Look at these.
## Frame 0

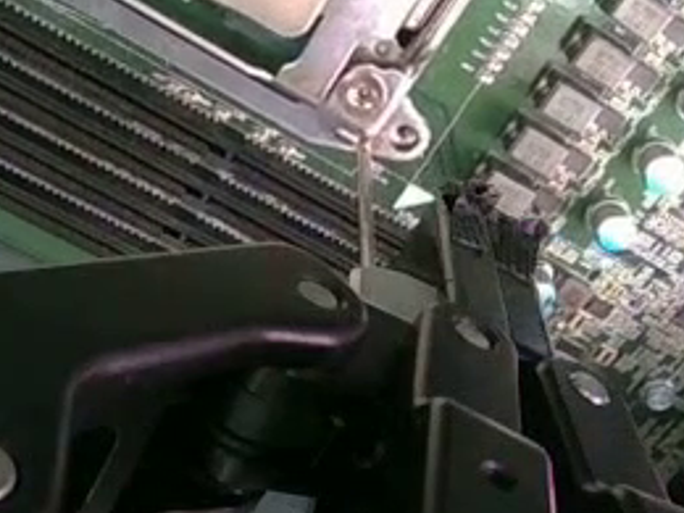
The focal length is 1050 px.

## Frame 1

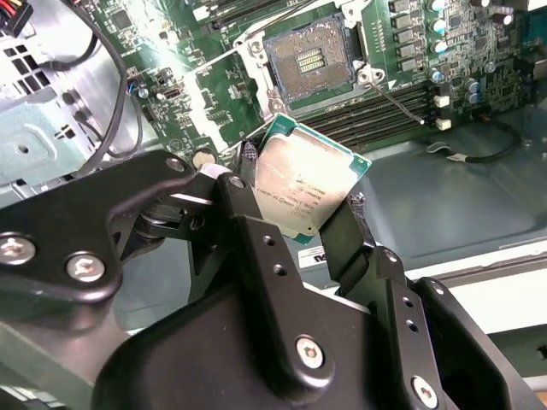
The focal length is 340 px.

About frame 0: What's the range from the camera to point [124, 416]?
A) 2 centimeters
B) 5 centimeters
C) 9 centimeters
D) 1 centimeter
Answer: C
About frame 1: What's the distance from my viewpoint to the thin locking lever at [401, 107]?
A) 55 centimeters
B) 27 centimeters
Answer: B
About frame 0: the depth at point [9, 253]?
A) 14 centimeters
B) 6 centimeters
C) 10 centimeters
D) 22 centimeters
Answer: D
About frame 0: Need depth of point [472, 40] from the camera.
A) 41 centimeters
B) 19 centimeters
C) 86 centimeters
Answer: B
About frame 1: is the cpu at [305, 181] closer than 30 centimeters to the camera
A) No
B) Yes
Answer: B
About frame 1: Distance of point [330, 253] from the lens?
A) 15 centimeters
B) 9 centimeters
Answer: A
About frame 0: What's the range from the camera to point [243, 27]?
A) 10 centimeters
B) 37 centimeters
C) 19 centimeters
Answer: C
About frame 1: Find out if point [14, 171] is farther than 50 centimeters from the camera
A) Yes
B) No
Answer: B
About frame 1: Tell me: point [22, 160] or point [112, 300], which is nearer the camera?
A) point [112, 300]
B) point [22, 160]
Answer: A
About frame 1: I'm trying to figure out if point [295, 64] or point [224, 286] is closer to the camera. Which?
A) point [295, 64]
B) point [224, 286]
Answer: B
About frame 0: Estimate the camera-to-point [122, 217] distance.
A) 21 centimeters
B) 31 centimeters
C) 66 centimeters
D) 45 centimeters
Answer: A
